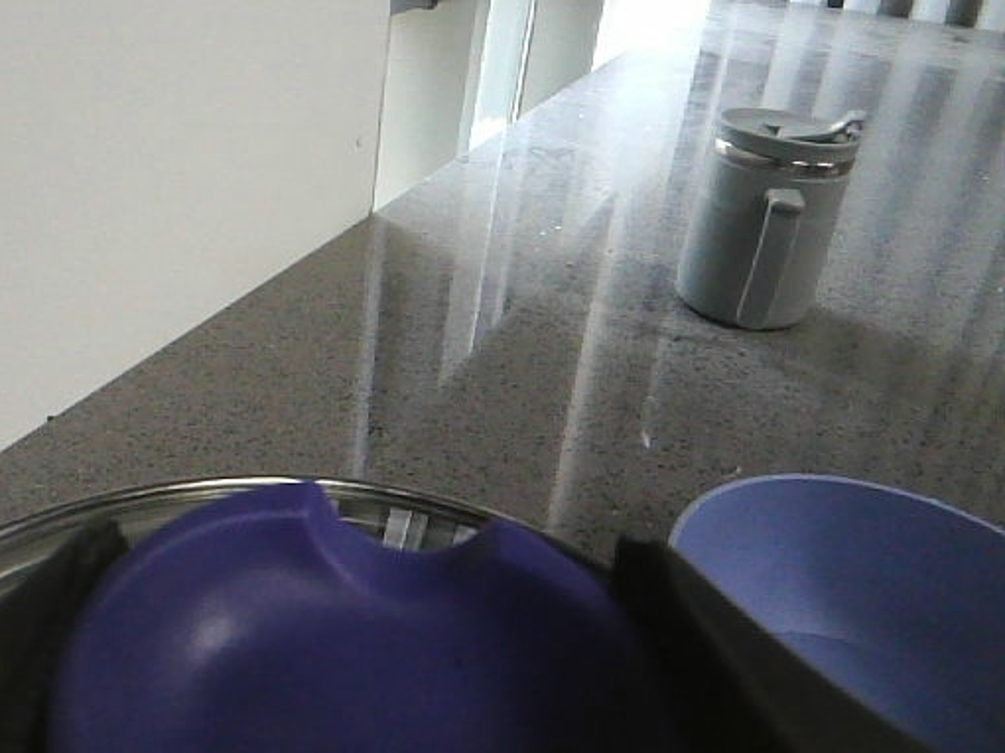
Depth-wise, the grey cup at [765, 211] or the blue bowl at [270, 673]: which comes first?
Going with the blue bowl.
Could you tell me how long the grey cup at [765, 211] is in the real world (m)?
My estimate is 0.137 m.
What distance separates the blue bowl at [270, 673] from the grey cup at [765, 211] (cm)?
It comes to 55.3 cm.
